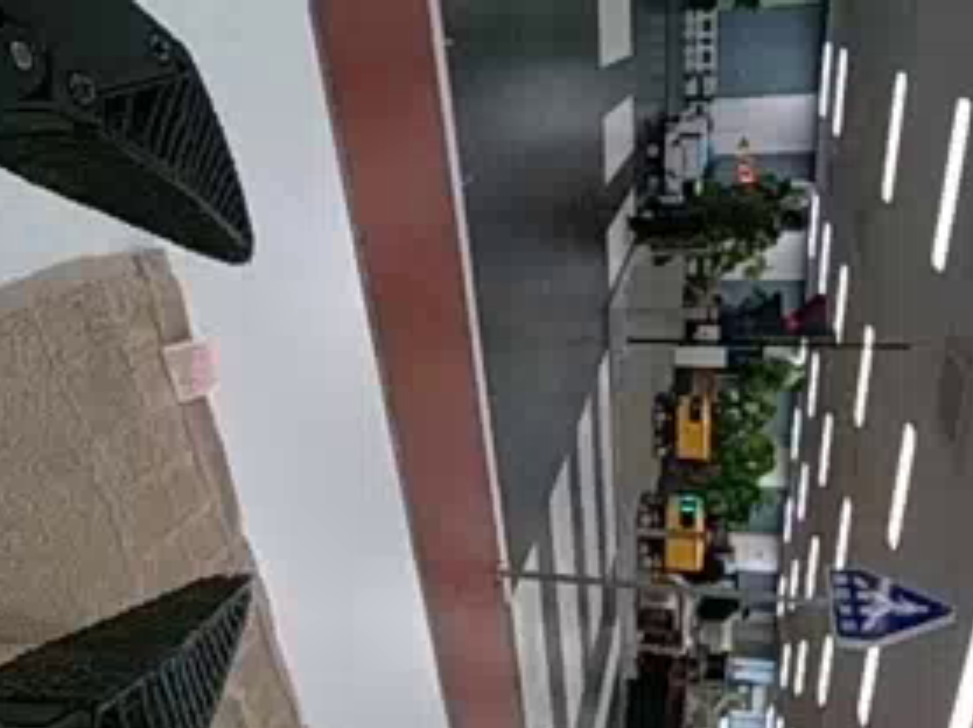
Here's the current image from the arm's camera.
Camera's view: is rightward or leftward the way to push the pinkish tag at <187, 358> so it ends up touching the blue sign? rightward
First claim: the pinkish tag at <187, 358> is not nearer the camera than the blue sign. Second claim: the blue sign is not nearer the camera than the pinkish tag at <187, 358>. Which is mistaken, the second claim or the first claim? the first claim
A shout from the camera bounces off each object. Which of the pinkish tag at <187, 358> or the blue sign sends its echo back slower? the blue sign
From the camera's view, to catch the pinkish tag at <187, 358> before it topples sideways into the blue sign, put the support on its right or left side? right
